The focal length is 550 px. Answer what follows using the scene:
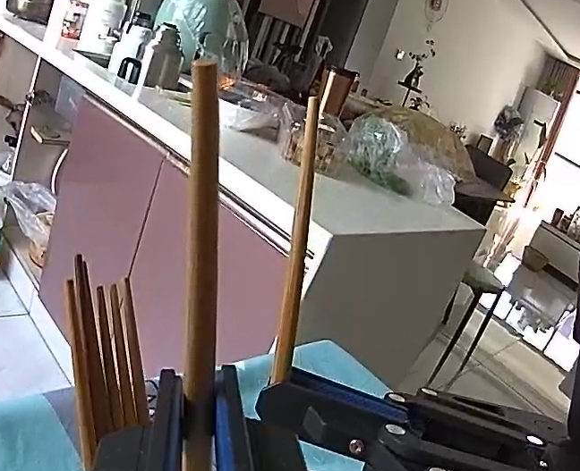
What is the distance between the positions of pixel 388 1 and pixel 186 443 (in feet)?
16.422

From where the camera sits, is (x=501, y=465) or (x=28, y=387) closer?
(x=501, y=465)

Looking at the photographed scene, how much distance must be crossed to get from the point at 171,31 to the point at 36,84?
1.775 feet

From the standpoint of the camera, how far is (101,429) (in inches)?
9.12

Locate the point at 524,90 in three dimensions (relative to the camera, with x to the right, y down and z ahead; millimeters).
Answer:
(3136, -1863, 6604)

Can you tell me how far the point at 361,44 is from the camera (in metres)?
4.544

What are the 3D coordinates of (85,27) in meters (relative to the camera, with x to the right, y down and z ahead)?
(-0.657, -0.702, 1.649)

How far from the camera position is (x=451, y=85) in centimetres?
549.4

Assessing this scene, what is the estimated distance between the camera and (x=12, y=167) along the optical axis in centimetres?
165.8

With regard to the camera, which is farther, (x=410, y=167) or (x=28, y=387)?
(x=28, y=387)

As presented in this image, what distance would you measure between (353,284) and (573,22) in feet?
18.335

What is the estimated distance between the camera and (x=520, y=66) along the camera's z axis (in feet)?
20.939

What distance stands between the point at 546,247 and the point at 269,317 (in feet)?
14.224

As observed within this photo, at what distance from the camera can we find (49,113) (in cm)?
156.6

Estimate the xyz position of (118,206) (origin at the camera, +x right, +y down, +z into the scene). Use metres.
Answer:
(-0.379, -0.065, 1.184)

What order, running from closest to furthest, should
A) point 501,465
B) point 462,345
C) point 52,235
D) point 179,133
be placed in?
point 501,465
point 179,133
point 52,235
point 462,345

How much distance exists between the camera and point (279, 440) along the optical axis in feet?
0.322

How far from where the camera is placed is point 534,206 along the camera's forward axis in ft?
20.454

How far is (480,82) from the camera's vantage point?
5853 millimetres

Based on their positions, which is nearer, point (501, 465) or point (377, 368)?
point (501, 465)

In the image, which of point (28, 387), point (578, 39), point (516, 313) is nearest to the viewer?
point (28, 387)

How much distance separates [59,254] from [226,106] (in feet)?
2.198

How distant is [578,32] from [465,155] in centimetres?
419.8
